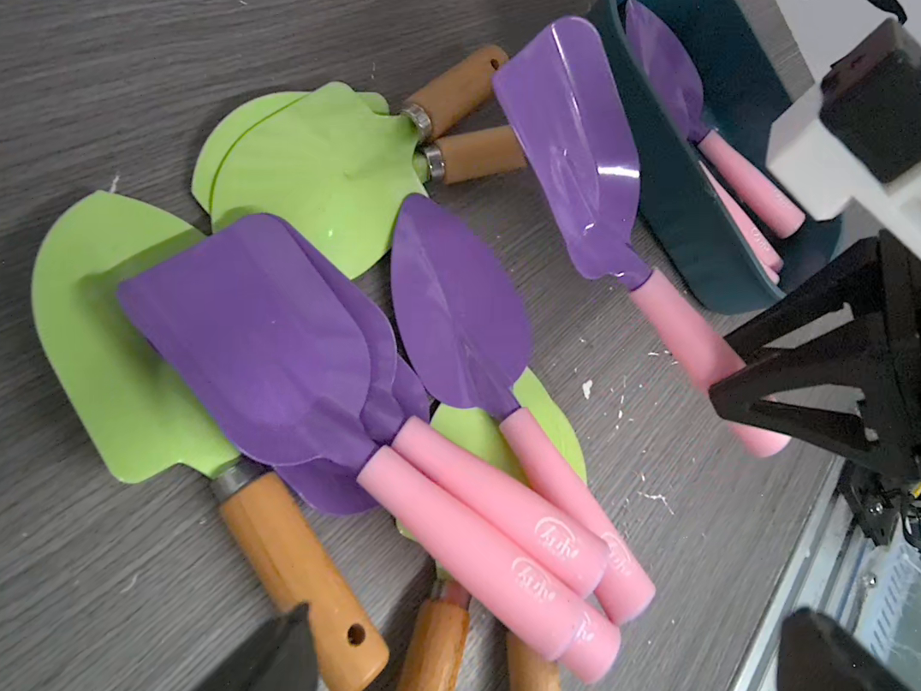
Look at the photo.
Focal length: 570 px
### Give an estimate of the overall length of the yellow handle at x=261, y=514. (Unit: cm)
Approx. 8 cm.

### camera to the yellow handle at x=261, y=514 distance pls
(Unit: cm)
Approx. 20 cm.

